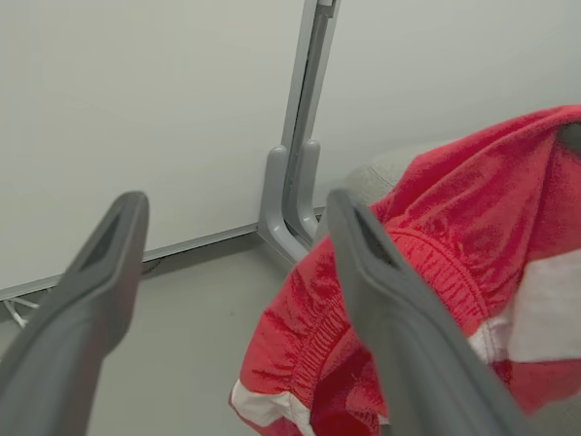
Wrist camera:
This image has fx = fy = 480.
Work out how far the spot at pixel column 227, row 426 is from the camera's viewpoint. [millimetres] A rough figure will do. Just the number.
644
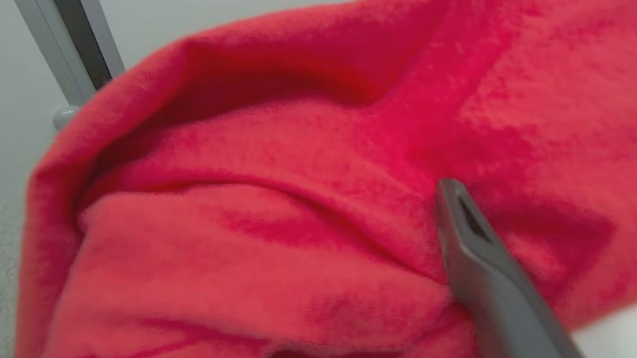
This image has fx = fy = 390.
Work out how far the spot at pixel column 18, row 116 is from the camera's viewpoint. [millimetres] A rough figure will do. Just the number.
453
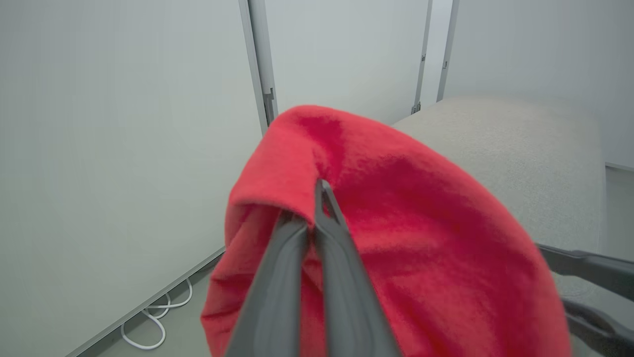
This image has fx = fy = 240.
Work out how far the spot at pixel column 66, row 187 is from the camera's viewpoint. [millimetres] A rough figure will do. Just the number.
420
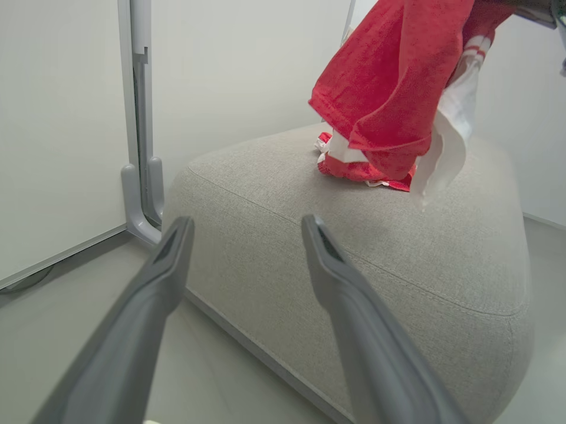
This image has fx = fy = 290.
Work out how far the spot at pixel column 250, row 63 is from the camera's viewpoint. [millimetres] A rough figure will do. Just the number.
870
